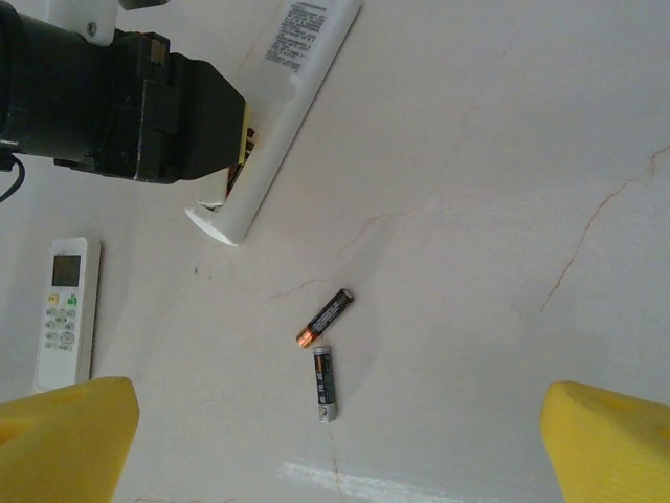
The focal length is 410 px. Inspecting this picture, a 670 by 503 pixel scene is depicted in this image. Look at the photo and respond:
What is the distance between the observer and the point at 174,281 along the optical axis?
0.309m

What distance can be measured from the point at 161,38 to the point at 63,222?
0.269 metres

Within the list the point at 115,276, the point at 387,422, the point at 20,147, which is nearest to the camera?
the point at 20,147

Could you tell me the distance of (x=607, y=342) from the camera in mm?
187

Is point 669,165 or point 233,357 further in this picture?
point 233,357

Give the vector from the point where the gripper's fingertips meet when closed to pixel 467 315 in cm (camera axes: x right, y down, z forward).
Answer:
(6.9, 0.0, 12.2)

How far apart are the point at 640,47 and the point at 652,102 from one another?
0.028 m

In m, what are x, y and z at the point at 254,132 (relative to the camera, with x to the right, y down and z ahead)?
(-0.051, -0.078, 0.271)

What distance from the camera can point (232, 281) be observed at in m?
0.285

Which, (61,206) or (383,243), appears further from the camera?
(61,206)

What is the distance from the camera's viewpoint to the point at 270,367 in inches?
10.39

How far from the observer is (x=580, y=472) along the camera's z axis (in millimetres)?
81

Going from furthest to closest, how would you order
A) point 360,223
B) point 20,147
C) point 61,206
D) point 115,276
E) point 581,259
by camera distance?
point 61,206 > point 115,276 > point 360,223 > point 581,259 > point 20,147

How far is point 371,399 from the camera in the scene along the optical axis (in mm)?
233

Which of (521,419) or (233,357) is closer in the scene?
(521,419)

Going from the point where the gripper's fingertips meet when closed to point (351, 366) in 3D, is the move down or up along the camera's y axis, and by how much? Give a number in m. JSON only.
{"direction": "down", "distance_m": 0.033}

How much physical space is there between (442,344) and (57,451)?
184mm

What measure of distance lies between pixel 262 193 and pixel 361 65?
0.341 ft

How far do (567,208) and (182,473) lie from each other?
0.295 m

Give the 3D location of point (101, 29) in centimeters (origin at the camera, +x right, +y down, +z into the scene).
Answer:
(-10.2, -9.7, 17.9)

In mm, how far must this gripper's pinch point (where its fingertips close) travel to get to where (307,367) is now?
164

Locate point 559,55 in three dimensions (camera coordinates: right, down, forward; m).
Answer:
(0.117, -0.102, 0.211)

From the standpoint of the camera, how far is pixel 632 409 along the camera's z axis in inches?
2.96

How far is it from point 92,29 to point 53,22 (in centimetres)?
1.8

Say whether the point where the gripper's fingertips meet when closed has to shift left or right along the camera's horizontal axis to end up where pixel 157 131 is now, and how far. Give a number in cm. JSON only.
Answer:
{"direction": "left", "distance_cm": 7.9}

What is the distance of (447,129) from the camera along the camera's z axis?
0.760 feet

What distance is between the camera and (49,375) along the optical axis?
33.7cm
